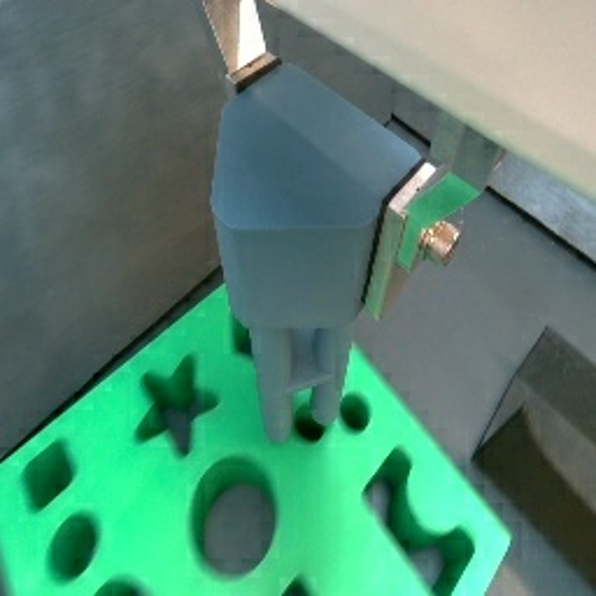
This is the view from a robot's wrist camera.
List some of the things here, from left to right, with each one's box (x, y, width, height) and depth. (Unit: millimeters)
- green shape sorter board: [0, 289, 510, 307]; 217 mm
- dark gray block: [475, 328, 121, 259]; 230 mm

